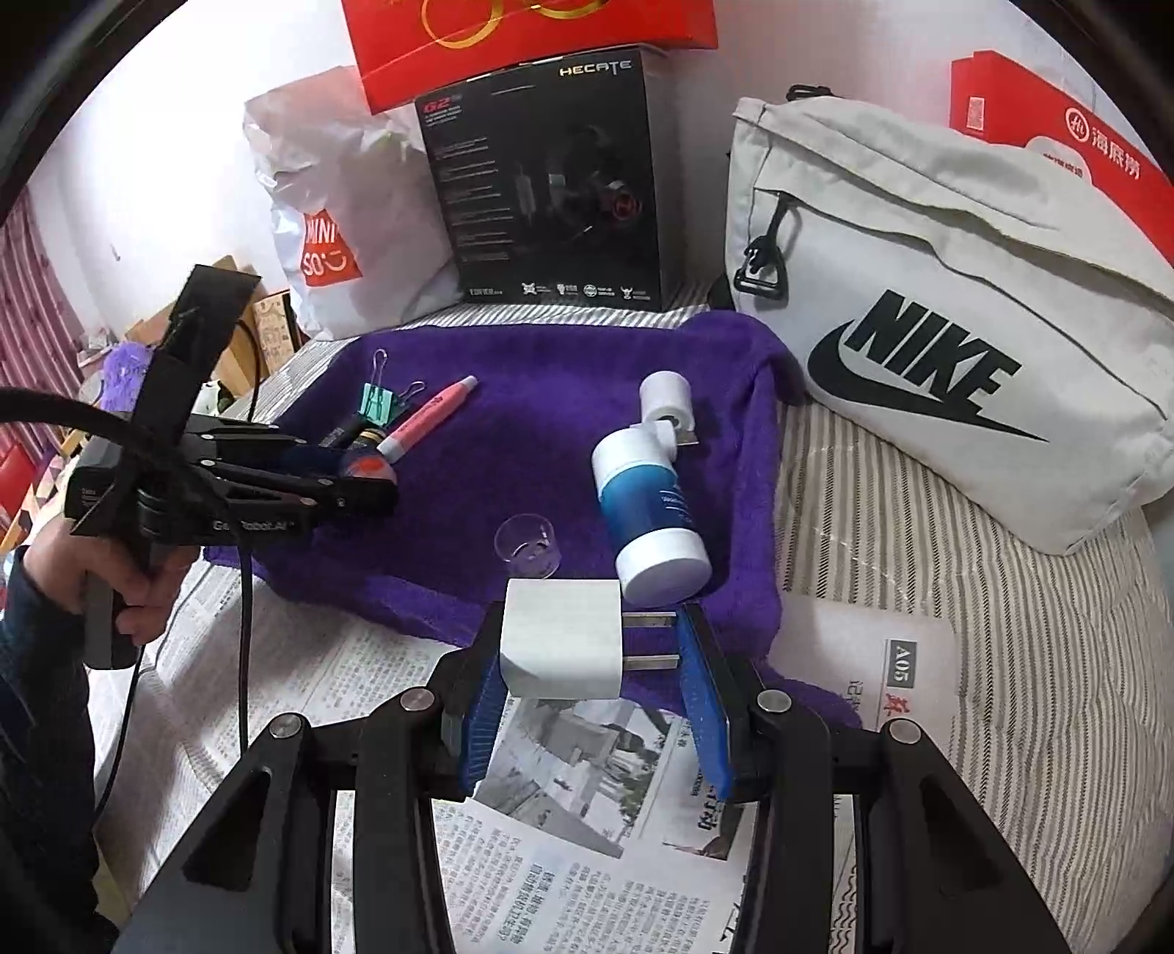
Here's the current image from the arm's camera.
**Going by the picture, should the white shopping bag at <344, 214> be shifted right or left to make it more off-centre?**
left

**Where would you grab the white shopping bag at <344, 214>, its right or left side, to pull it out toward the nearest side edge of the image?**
left

